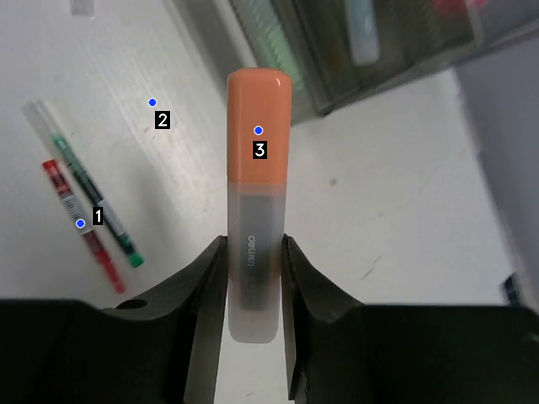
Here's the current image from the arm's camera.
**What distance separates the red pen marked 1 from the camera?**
24.7 centimetres

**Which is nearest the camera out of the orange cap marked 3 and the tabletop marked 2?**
the orange cap

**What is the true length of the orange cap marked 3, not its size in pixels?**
4.1 centimetres

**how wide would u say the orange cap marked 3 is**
2.3 centimetres

